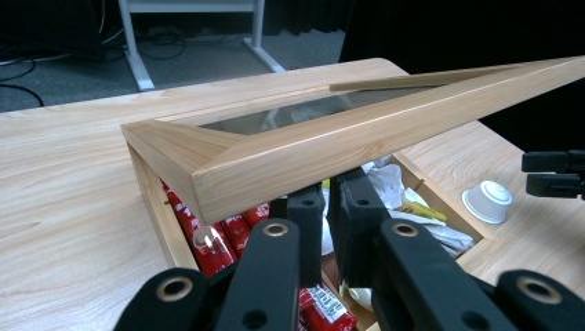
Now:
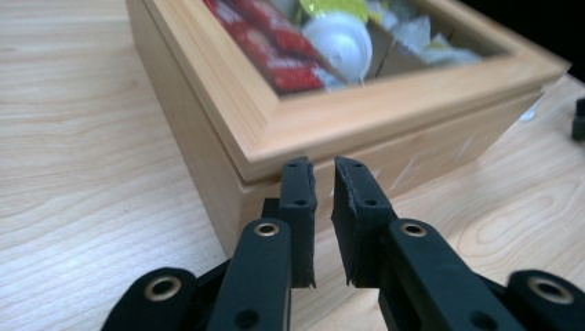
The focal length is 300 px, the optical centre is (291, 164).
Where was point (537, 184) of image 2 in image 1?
hidden
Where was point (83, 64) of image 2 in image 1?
[98, 229]
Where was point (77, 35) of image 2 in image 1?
[91, 193]
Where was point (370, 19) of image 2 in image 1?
hidden
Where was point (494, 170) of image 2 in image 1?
hidden
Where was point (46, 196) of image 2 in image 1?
out of view
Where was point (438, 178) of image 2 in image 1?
hidden
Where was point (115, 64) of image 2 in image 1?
[126, 223]
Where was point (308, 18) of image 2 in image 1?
hidden
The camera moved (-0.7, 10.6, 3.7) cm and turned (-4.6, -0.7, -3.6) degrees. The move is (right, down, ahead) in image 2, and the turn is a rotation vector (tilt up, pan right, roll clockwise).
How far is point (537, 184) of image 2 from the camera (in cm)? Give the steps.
Same point in image 1: hidden, so can't triangulate
Depth ≈ 25.7 cm
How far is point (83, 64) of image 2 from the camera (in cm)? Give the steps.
Same point in image 1: (98, 229)
Lens distortion: small
Corrected for the turn = (98, 229) rotated by (4.6, 0.7, 3.6) degrees = (103, 192)
Disparity in y = 192 − 64 = 128 px
Pixels from centre = 192 − 164 = 28 px
Depth = (focal length × move down − pixels from centre × move ahead) / disparity = (300 × 10.6 − 28 × 3.7) / 128 = (3180 − 103.6) / 128 = 3076.4 / 128 = 24.0 cm
